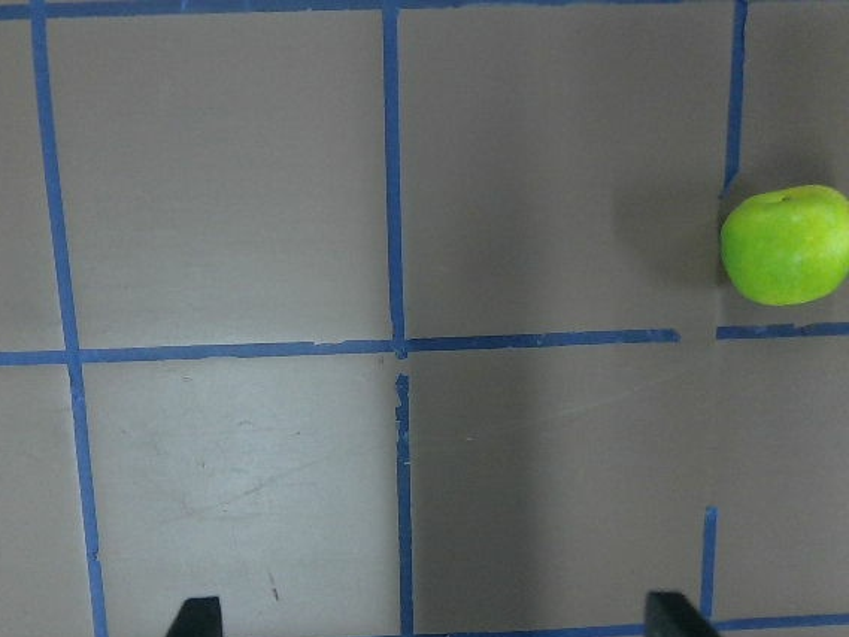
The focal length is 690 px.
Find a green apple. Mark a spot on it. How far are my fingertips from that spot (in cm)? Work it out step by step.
Where the fingertips would meet: at (429, 608), depth: about 16.0 cm
Green apple: at (784, 239), depth: about 44.0 cm
Forward = object depth - fingertip depth = 44.0 - 16.0 = 28.0 cm
Right of the fingertips: about 24.8 cm
Down from the fingertips: about -13.5 cm
Total distance = sqrt(forward^2 + right^2 + down^2) = sqrt(28.0^2 + 24.8^2 + (-13.5)^2) = 39.8 cm
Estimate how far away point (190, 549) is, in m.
0.537
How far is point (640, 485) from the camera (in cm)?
53.6
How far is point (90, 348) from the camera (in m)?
0.508
